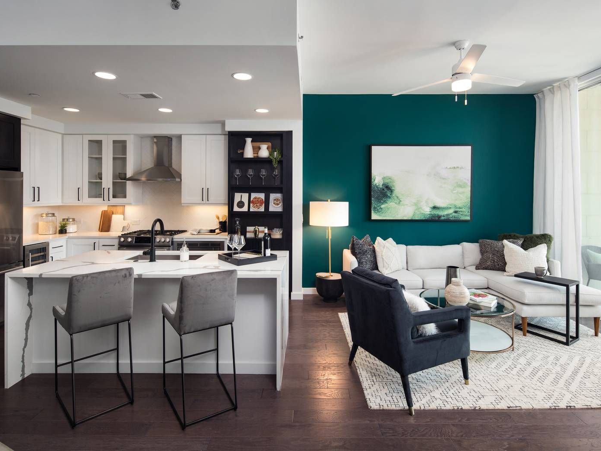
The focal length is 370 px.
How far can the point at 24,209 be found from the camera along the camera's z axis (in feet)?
16.7

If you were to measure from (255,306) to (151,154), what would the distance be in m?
3.72

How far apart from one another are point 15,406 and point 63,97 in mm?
3060

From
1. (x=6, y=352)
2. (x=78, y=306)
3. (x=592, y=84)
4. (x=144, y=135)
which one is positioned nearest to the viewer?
(x=78, y=306)

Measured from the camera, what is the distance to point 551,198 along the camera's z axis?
189 inches

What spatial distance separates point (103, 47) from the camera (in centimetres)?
258

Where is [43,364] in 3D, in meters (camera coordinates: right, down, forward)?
(-2.05, 1.11, 2.97)

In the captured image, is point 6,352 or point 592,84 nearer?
point 6,352

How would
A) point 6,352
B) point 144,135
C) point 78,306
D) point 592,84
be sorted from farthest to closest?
point 144,135, point 592,84, point 6,352, point 78,306

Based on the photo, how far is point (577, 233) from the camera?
174 inches

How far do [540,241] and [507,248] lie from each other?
0.51 m

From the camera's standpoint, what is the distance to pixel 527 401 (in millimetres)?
2489

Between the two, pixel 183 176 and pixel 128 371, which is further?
pixel 183 176

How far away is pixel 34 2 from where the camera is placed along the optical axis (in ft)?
8.18

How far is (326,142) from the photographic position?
212 inches

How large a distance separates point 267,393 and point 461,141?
4.45 m

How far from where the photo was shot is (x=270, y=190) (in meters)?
5.32

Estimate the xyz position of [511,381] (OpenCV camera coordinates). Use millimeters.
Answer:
(1620, 1198, 2769)

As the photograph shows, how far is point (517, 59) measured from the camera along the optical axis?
393 centimetres

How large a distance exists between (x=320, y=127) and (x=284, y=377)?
3630mm

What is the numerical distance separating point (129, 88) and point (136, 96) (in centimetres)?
28

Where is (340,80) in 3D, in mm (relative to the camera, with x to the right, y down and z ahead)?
(520, -1864, 4684)
